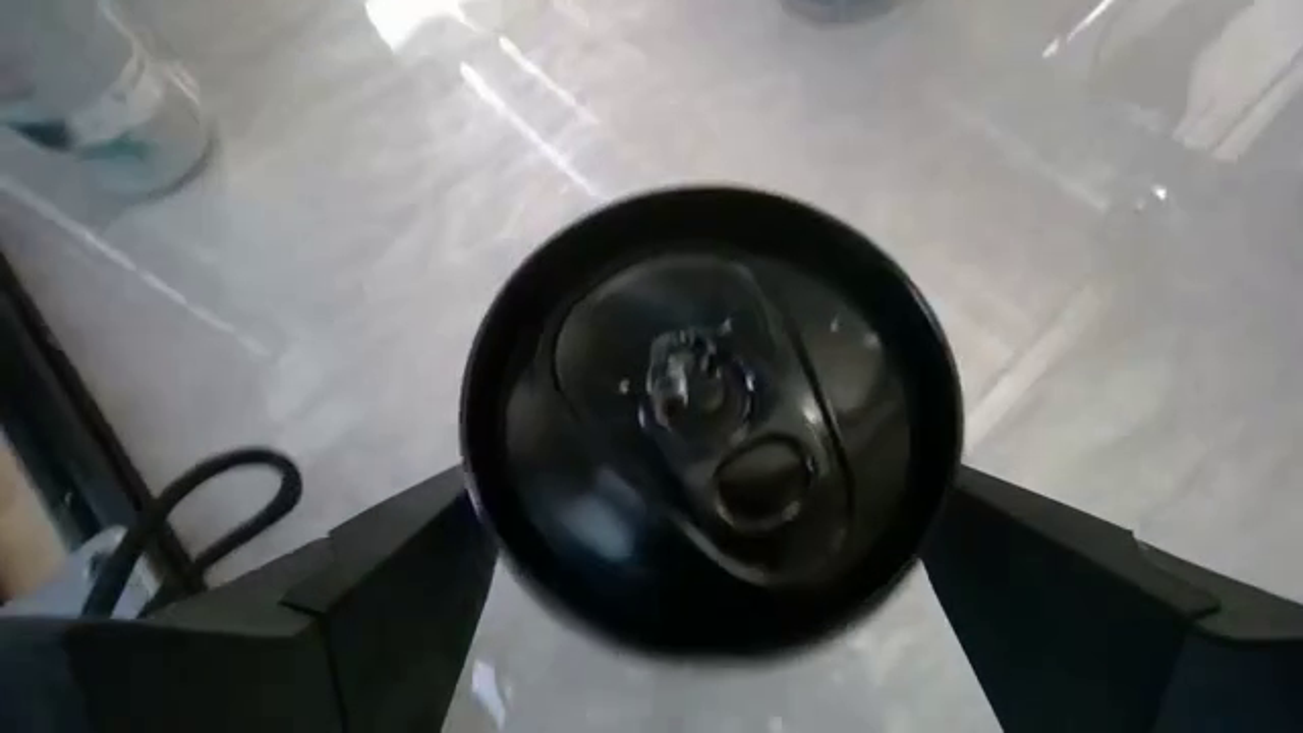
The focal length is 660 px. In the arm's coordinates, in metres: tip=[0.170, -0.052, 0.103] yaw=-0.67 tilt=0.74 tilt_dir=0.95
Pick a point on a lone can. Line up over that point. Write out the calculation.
Lone can: pixel (713, 418)
Where the gripper would land: (716, 486)
Error right in the picture: about 0.000 m
Error up in the picture: about 0.004 m
Picture right, in the arm's axes = (cos(yaw), sin(yaw)) = (cos(-0.67), sin(-0.67)) = (0.784, -0.621)
Picture up, in the arm's axes = (-sin(yaw), cos(yaw)) = (0.621, 0.784)
Move = error right * picture right + error up * picture up = 0.000 * (0.784, -0.621) + 0.004 * (0.621, 0.784) = (0.002, 0.003) m
Goal = tip + move = (0.170, -0.052) + (0.002, 0.003) = (0.172, -0.049) m
Distance to move = sqrt(0.002^2 + 0.003^2) = 0.004 m
Lined up before the move (within 0.02 m)? 0.004 < 0.02, so yes
